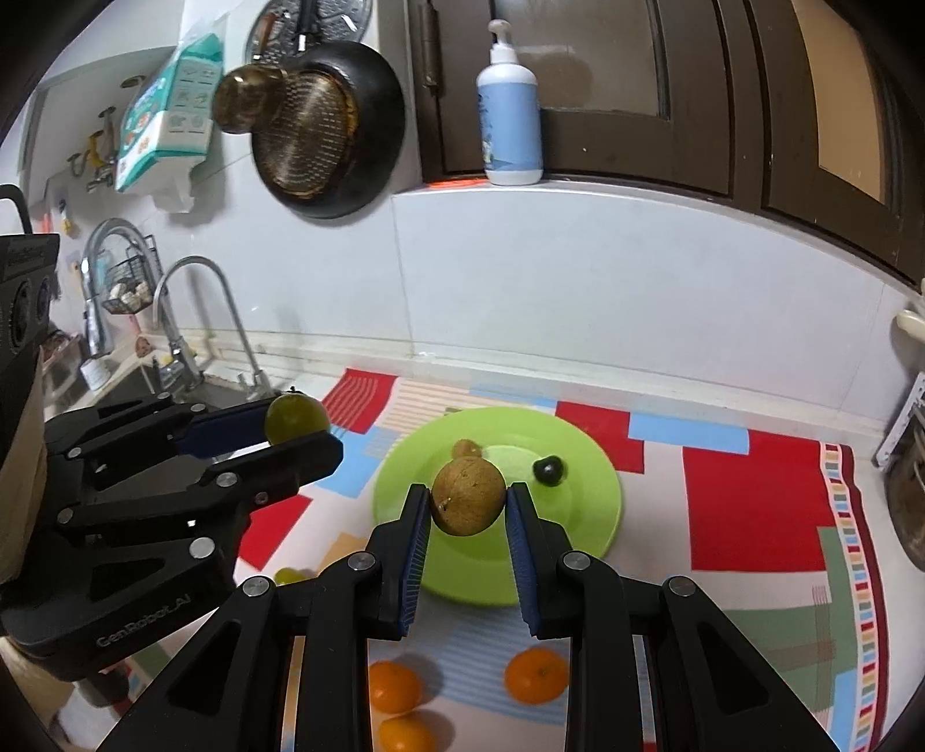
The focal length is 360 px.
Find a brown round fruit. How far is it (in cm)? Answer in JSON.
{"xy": [469, 495], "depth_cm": 11.1}
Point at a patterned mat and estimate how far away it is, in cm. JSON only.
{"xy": [752, 509], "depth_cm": 26.1}
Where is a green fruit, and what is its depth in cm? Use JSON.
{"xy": [296, 418], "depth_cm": 12.8}
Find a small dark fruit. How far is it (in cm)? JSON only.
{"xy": [548, 469], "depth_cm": 31.1}
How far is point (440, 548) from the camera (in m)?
0.275
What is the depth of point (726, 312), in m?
0.288
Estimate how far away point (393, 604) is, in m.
0.066
